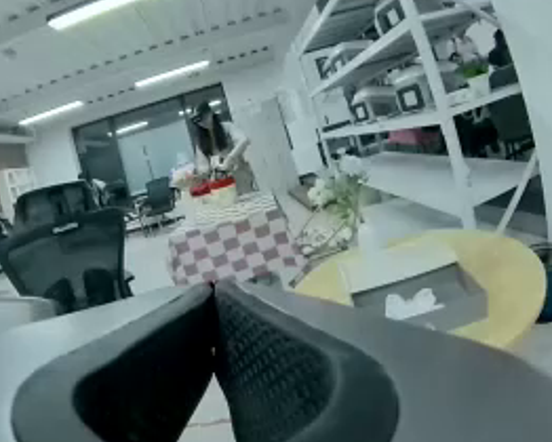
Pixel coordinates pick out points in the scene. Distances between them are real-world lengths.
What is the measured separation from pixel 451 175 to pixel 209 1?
3.17m

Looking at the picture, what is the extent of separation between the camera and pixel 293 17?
13.053 ft

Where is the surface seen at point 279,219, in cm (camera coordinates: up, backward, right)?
(0.4, -172.0, 1.8)

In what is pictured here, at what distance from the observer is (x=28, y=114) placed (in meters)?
3.98

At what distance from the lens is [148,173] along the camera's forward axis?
15.696 feet

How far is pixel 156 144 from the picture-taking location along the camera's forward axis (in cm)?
470.6

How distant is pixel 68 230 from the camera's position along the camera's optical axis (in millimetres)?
1084

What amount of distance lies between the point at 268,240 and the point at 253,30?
11.831 feet

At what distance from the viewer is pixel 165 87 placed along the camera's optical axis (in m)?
4.51

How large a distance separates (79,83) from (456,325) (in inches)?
200.56

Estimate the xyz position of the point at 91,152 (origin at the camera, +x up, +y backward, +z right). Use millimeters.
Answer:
(992, -4541, -2976)

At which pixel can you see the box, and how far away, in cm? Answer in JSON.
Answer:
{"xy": [428, 304], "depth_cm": 63.1}

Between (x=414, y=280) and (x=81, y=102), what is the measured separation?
202.23 inches

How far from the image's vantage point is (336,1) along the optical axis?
1688 millimetres

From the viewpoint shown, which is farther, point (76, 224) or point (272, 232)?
point (272, 232)

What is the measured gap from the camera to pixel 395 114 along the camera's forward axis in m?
2.05

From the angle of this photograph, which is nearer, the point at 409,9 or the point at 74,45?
the point at 409,9

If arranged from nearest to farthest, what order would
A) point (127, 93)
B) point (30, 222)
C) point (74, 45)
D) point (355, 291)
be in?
point (355, 291)
point (30, 222)
point (74, 45)
point (127, 93)
